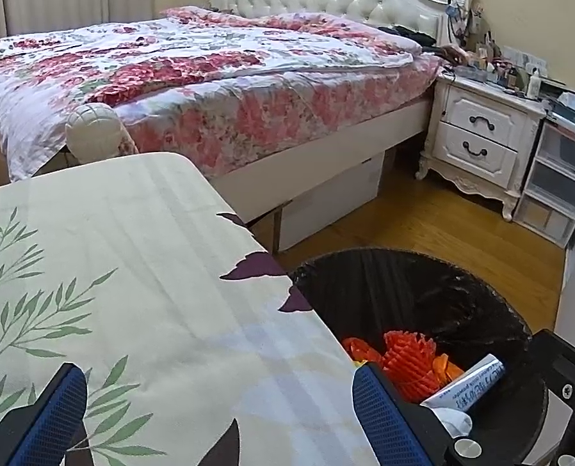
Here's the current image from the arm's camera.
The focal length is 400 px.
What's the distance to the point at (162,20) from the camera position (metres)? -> 2.152 m from the camera.
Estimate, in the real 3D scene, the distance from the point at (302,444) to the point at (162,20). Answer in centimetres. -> Somewhere around 257.1 cm.
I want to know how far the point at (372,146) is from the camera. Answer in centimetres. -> The point at (372,146) sits about 143.5 cm away.
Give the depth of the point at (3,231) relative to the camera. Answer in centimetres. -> It's about 26.8 cm away.
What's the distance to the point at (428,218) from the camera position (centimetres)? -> 163.0 cm.
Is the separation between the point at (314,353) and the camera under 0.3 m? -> Yes
